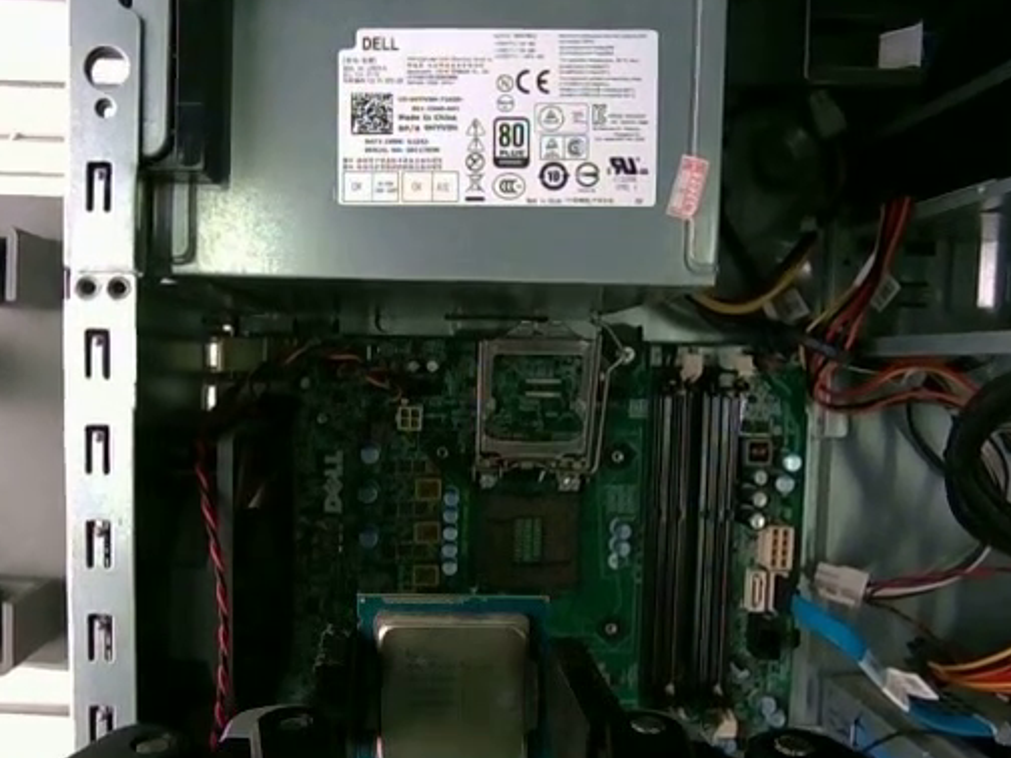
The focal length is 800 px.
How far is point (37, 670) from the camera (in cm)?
36.1
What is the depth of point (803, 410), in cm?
34.0
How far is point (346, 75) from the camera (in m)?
0.192
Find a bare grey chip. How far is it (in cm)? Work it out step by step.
Location: (454, 668)
Edges: (382, 692), (526, 692)
Size in the image = 526 - 382 = 144 px
Physical size ~ 2.8 cm
Depth = focal length * physical size / size in the image = 800 * 2.8 / 144 = 15.6 cm
